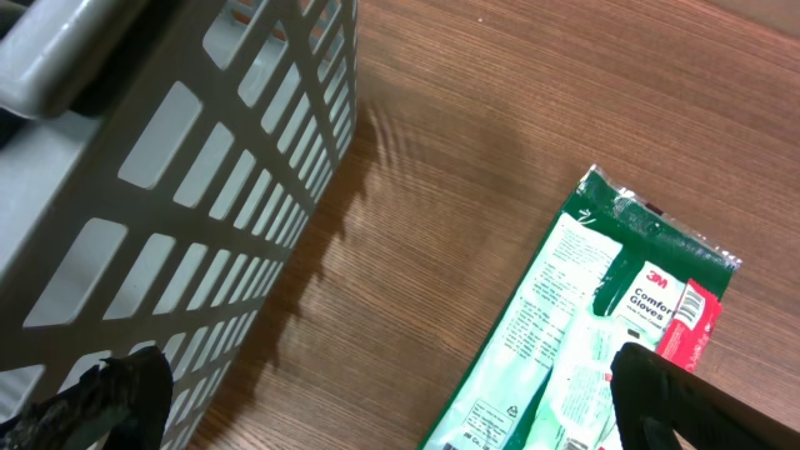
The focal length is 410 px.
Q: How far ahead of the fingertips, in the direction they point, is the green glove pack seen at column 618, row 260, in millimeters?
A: The green glove pack seen at column 618, row 260: 203 mm.
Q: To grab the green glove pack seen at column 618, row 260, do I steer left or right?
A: Right, judging by the image.
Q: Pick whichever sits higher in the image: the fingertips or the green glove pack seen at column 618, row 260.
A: In the image, the green glove pack seen at column 618, row 260 appears higher than the fingertips.
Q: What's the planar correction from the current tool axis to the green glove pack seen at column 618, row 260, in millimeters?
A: It's 170 mm right and 92 mm down.
